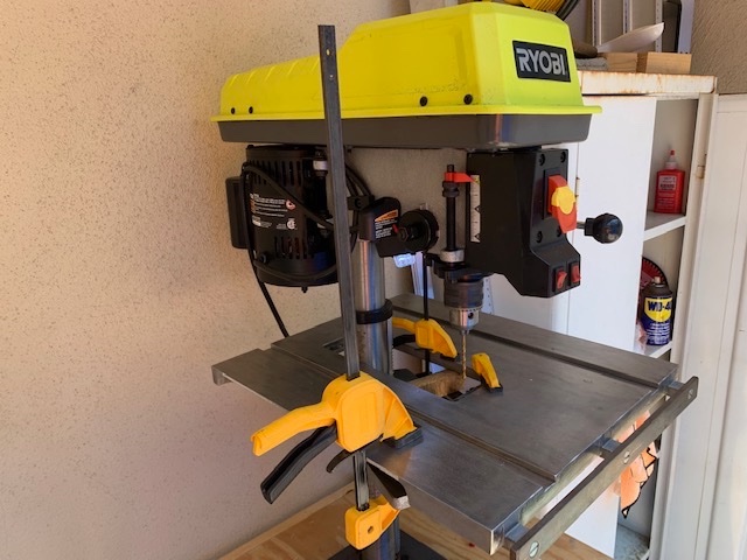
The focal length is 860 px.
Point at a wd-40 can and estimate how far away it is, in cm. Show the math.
Pixel: (657, 312)
Edge pixels: (656, 277), (657, 345)
Size in pixels = sqrt((657 - 656)**2 + (345 - 277)**2) = 68 px
Real size ~ 13.7 cm
Distance = focal length * real size / size in pixels = 860 * 13.7 / 68 = 173.3 cm
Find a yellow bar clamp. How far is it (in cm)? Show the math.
Pixel: (348, 413)
Edge pixels: (252, 435), (404, 405)
Size in pixels = sqrt((404 - 252)**2 + (435 - 405)**2) = 155 px
Real size ~ 16.4 cm
Distance = focal length * real size / size in pixels = 860 * 16.4 / 155 = 91.0 cm
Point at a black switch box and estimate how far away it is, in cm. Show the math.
Pixel: (517, 219)
Edge pixels: (504, 151), (531, 294)
Size in pixels = sqrt((531 - 504)**2 + (294 - 151)**2) = 146 px
Real size ~ 16.0 cm
Distance = focal length * real size / size in pixels = 860 * 16.0 / 146 = 94.2 cm
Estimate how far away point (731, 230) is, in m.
1.636
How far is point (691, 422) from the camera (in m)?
1.787
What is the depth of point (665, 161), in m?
1.732
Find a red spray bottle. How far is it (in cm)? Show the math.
Pixel: (669, 187)
Edge pixels: (667, 212), (672, 149)
Size in pixels = sqrt((672 - 667)**2 + (212 - 149)**2) = 63 px
Real size ~ 12.6 cm
Distance = focal length * real size / size in pixels = 860 * 12.6 / 63 = 172.0 cm
